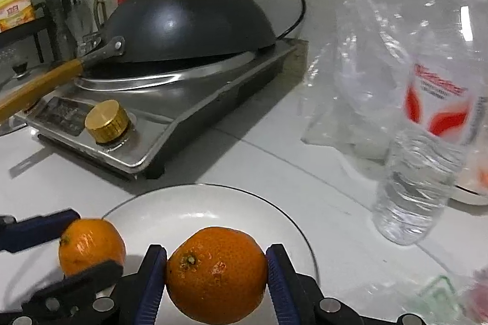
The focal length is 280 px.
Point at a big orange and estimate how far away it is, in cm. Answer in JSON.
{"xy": [218, 273], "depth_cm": 10.0}
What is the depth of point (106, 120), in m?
0.227
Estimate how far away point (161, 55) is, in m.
0.333
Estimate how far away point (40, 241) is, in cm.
15.0
